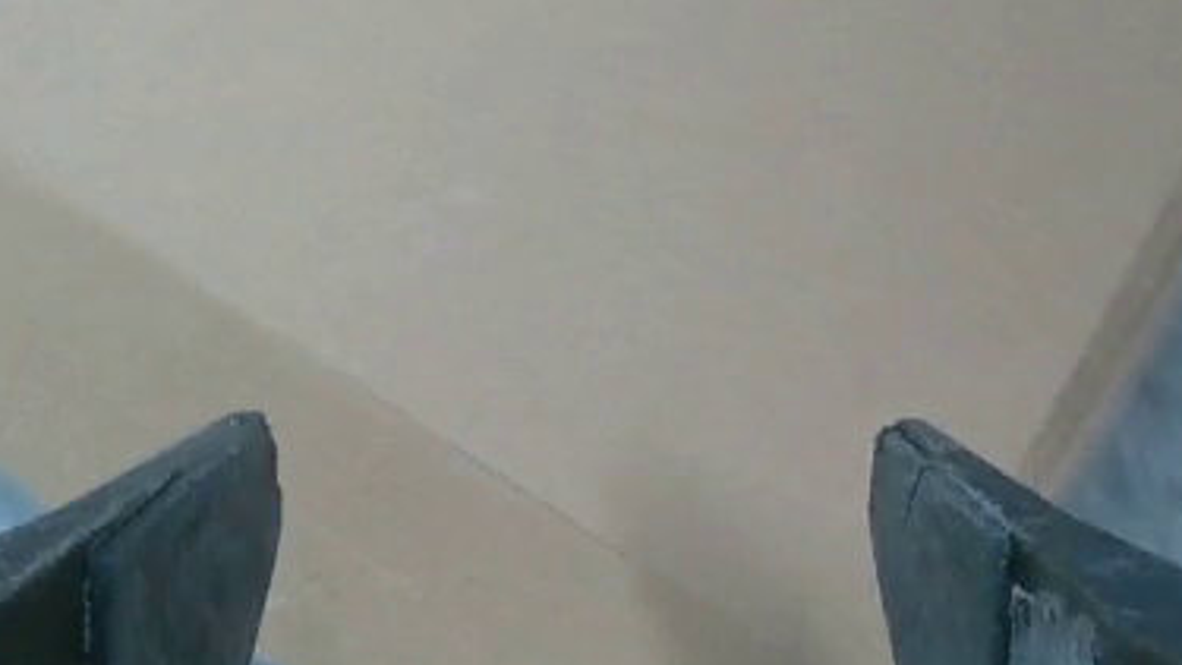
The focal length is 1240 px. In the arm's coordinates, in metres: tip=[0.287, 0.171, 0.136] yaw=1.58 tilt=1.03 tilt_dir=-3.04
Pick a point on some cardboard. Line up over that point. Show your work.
Cardboard: at (587, 29)
Going straight down, the gripper lands at: (664, 442)
Error right in the image ≈ -0.013 m
Error up in the image ≈ 0.074 m
Image right, in the arm's axes = (cos(yaw), sin(yaw)) = (cos(1.58), sin(1.58)) = (-0.009, 1.000)
Image up, in the arm's axes = (-sin(yaw), cos(yaw)) = (-1.000, -0.009)
Move = error right * image right + error up * image up = -0.013 * (-0.009, 1.000) + 0.074 * (-1.000, -0.009) = (-0.074, -0.014) m
Goal = tip + move = (0.287, 0.171) + (-0.074, -0.014) = (0.213, 0.157) m
Length of the move = sqrt((-0.074)^2 + (-0.014)^2) = 0.075 m
Lined up to begin with (within 0.02 m)? 0.075 >= 0.02, so no
